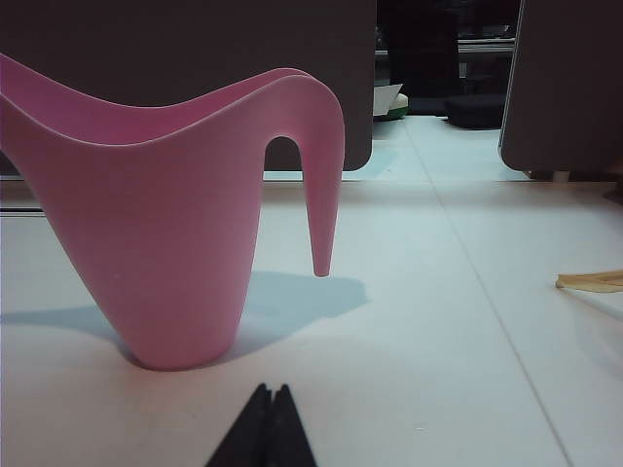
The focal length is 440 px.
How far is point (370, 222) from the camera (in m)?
0.588
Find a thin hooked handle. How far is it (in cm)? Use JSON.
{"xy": [322, 185], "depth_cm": 32.4}
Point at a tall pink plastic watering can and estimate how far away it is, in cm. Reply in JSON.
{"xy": [166, 223], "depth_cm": 26.7}
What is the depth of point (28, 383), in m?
0.337
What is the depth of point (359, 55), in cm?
63.5
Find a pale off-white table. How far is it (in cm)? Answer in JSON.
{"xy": [437, 371], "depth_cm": 33.8}
